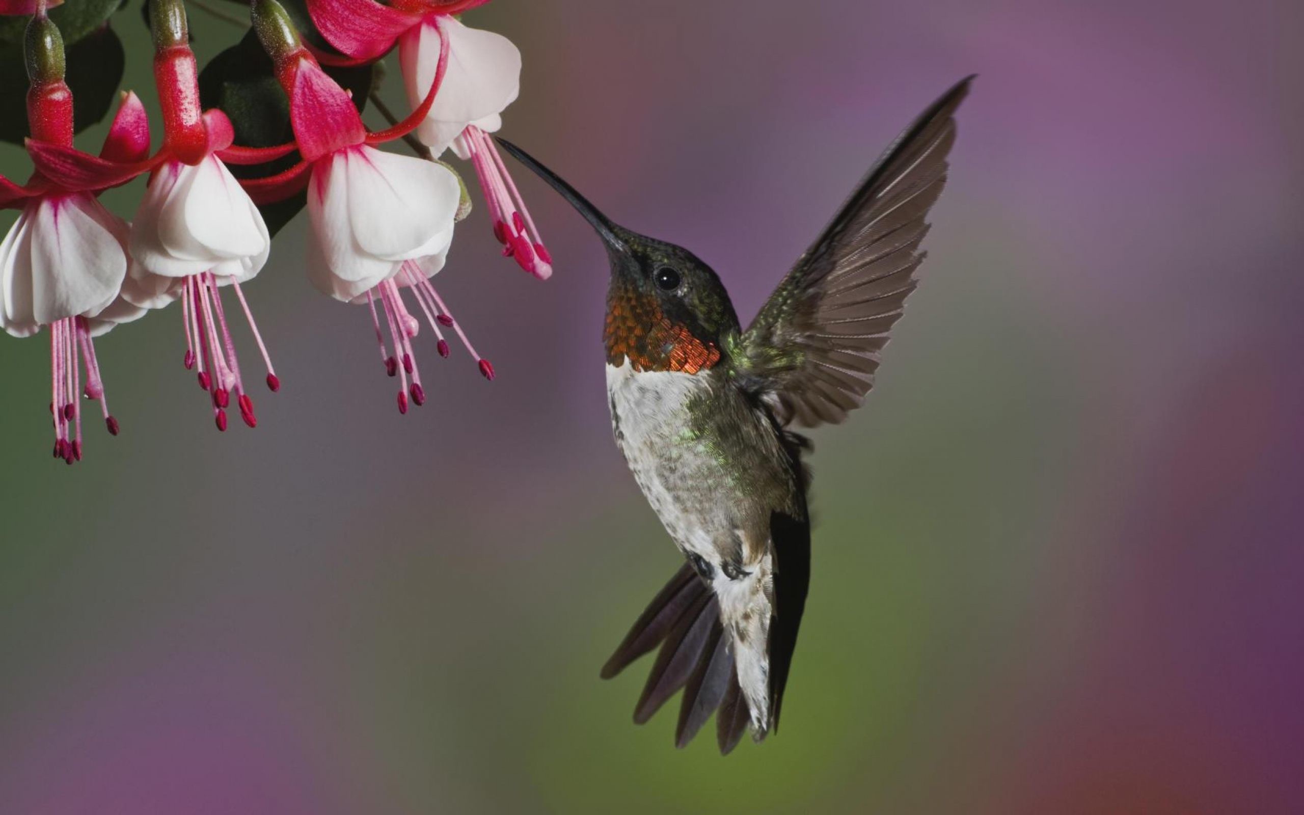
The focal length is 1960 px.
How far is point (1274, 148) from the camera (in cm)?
33.9
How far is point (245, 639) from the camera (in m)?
0.340
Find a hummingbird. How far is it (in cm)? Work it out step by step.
Position in the image: (749, 420)
Endpoints: (676, 743), (962, 81)
Size in pixels = sqrt((962 - 676)^2 + (743 - 81)^2) = 721 px
Real size ≈ 8.5 cm
Distance = focal length * real size / size in pixels = 1960 * 8.5 / 721 = 23.1 cm
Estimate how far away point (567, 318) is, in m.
0.334
